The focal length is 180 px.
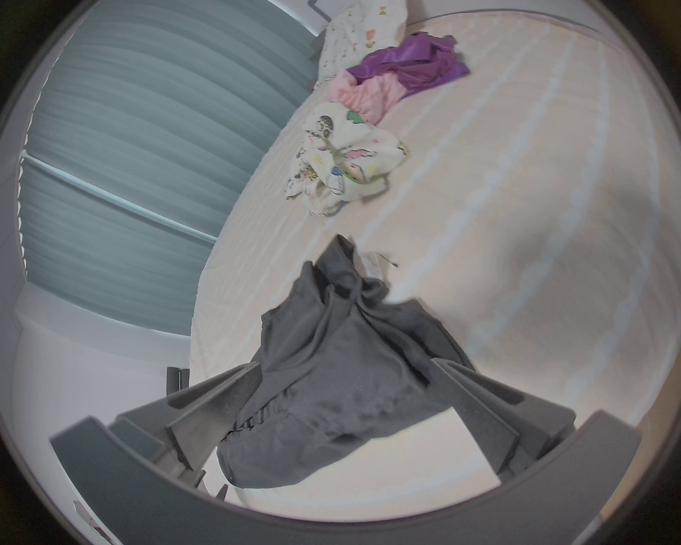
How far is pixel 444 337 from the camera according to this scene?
0.122m

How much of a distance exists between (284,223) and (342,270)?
244 millimetres

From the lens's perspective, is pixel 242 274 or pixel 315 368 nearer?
pixel 315 368

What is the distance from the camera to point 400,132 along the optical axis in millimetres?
225

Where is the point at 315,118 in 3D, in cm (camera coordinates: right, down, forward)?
(-3.6, -23.0, 22.4)

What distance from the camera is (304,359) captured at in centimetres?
19.1

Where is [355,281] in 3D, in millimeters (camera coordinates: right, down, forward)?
(16, 9, 186)

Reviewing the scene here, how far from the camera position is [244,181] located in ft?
4.123

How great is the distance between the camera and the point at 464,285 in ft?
0.420

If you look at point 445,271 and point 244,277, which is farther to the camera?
point 244,277

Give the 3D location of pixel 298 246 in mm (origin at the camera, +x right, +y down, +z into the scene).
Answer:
(-72, -45, 308)

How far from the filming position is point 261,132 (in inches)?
42.32

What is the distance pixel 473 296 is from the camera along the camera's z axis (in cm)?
12.1

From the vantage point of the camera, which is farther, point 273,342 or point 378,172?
point 273,342

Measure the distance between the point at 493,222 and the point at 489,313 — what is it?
0.074m

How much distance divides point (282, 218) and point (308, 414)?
0.372m

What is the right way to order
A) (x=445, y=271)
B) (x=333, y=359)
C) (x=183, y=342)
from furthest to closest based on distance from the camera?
1. (x=183, y=342)
2. (x=333, y=359)
3. (x=445, y=271)

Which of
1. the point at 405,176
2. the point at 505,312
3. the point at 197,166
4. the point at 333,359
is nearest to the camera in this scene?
the point at 505,312

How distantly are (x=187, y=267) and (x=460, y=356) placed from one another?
2.024m

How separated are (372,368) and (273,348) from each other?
15.1 centimetres

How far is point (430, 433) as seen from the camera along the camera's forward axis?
0.104 m

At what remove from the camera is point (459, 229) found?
0.462ft

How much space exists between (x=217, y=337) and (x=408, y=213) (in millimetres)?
636
